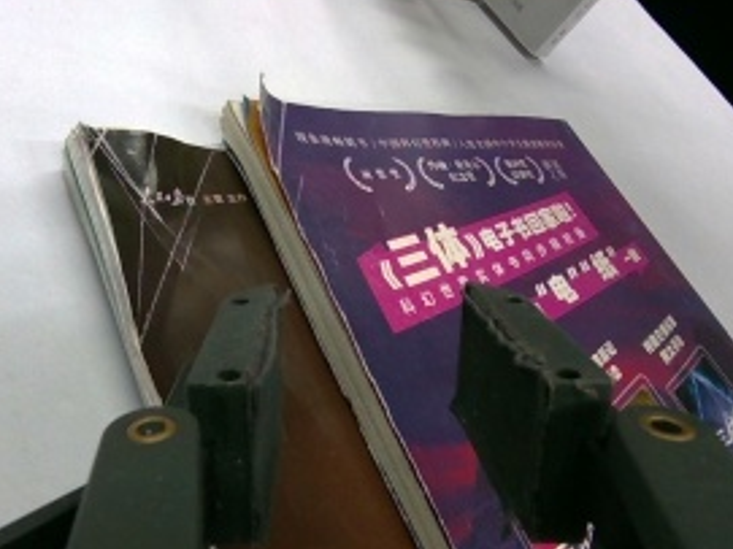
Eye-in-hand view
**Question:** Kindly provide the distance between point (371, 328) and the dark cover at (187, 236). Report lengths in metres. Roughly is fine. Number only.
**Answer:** 0.05

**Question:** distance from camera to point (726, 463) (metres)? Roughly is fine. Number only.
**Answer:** 0.06

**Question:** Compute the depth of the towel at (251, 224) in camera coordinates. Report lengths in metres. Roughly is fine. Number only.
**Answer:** not in frame

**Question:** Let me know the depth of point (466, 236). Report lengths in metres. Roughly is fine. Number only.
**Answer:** 0.20

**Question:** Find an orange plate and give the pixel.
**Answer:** orange plate not visible

